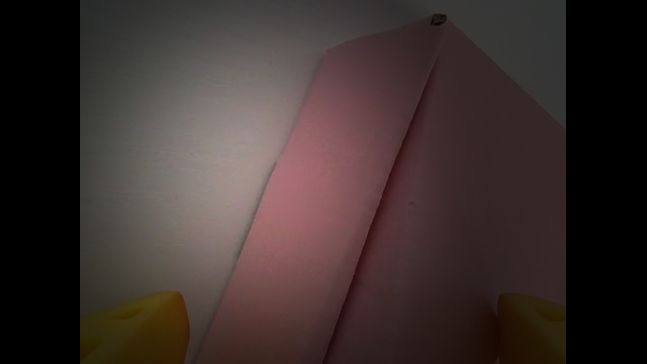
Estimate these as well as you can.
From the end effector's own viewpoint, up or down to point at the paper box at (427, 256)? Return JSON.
{"answer": "up"}
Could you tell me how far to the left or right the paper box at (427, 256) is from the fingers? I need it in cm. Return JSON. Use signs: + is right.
{"right_cm": 1.7}
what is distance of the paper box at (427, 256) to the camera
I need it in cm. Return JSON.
{"answer_cm": 9.0}
